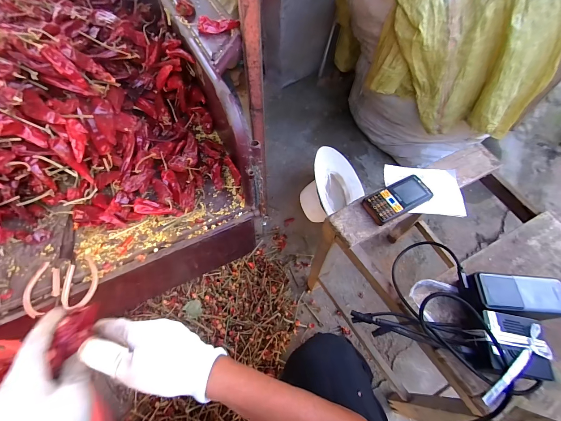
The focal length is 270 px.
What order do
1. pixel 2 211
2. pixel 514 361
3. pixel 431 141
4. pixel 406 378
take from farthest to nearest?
pixel 431 141 > pixel 406 378 > pixel 2 211 > pixel 514 361

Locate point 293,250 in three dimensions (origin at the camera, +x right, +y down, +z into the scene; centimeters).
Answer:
(4.6, 13.9, 91.6)

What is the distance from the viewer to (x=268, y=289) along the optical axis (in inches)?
31.42

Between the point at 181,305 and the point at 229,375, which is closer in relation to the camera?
the point at 229,375

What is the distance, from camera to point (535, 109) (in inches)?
43.53

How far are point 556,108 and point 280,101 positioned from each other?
1.285 meters

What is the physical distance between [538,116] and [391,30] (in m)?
0.891

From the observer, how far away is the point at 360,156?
112.4 cm

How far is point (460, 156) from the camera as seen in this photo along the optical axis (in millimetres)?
560

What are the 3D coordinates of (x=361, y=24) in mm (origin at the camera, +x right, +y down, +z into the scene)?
(249, -567, 813)

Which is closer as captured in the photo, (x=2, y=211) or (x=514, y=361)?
(x=514, y=361)

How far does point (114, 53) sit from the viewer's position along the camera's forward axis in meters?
0.533

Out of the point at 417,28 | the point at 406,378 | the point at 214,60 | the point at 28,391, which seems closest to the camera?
the point at 28,391

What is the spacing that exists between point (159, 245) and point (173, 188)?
0.119 meters

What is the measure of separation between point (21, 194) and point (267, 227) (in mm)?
650

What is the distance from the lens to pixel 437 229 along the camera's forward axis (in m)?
0.930

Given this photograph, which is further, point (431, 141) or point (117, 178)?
point (431, 141)

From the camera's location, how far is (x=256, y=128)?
0.618 m

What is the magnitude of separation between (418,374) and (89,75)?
1045mm

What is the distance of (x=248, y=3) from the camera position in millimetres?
411

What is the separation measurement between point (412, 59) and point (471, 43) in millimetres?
133

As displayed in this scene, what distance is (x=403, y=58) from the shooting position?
718 millimetres

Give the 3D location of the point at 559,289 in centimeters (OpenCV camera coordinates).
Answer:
(38.4, 10.8, 36.5)
